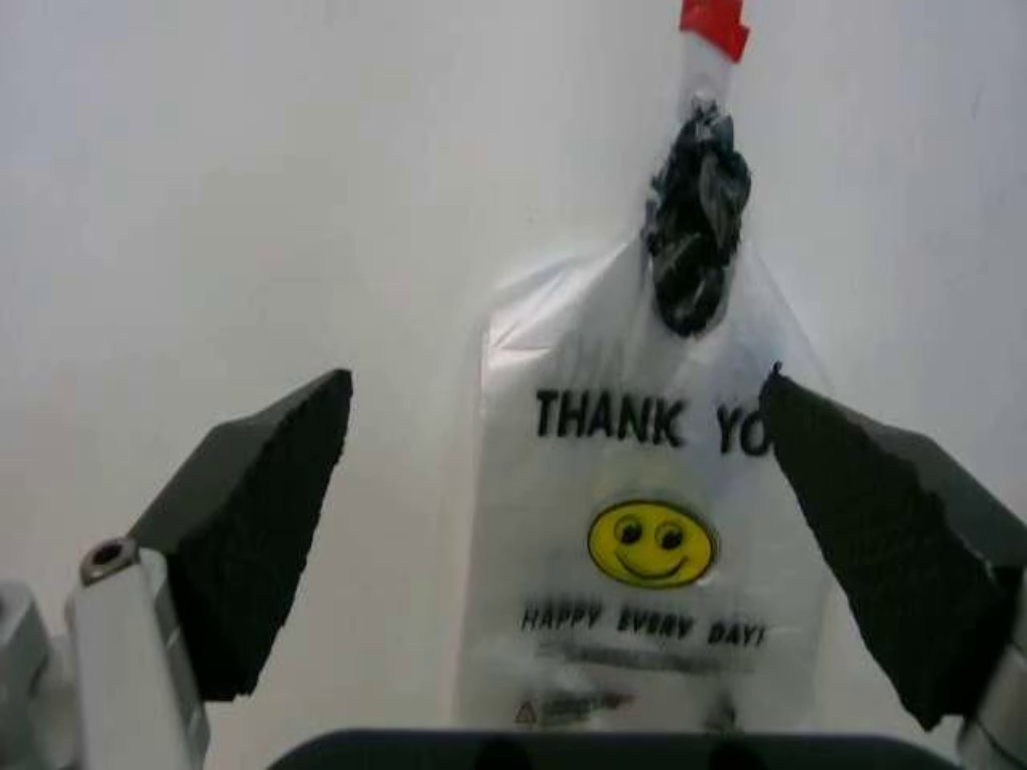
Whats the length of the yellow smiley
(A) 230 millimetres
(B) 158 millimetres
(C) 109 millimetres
(C)
